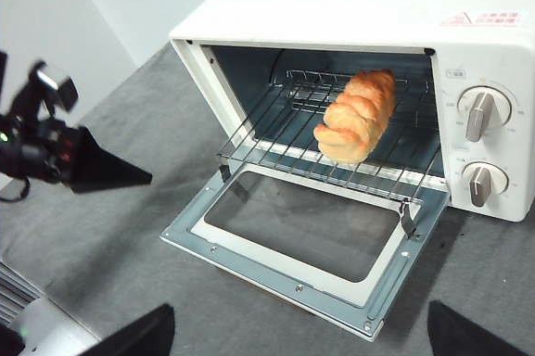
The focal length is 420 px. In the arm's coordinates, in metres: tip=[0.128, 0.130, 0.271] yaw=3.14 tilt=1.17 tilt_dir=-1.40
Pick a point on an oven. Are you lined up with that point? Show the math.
Oven: pixel (515, 106)
Where the gripper would land if it went straight down: below the picture
Gap right in the picture ≈ 0.118 m
Gap up in the picture ≈ 0.187 m
Picture right, in the arm's axes = (cos(yaw), sin(yaw)) = (cos(3.14), sin(3.14)) = (-1.000, 0.002)
Picture up, in the arm's axes = (-sin(yaw), cos(yaw)) = (-0.002, -1.000)
Move = gap right × picture right + gap up × picture up = 0.118 × (-1.000, 0.002) + 0.187 × (-0.002, -1.000) = (-0.118, -0.187) m
New position = tip + move = (0.128, 0.130) + (-0.118, -0.187) = (0.010, -0.057) m
Length of the move = √((-0.118)² + (-0.187)²) = 0.221 m
Lined up (within 0.02 m)? 0.221 ≥ 0.02, so no
